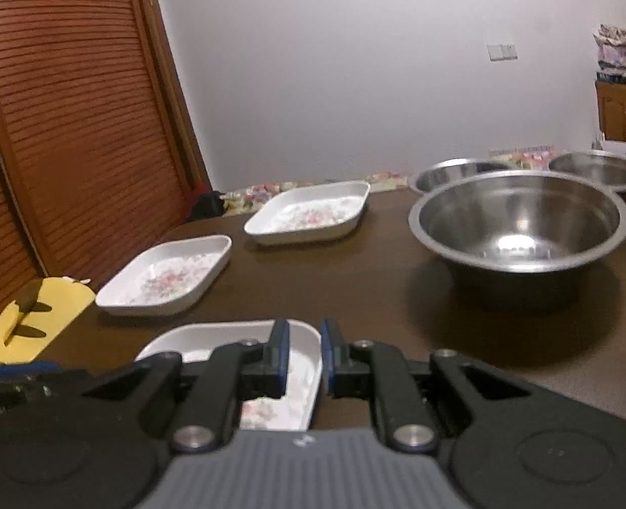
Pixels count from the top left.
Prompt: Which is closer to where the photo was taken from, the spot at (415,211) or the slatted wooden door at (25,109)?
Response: The spot at (415,211)

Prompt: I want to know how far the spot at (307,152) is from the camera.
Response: 227.4 centimeters

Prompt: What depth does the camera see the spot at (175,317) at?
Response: 34.4 centimeters

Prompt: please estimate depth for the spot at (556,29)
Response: 151.3 centimeters

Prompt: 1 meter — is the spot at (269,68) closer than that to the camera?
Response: No

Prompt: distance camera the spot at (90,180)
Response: 94.9 centimeters

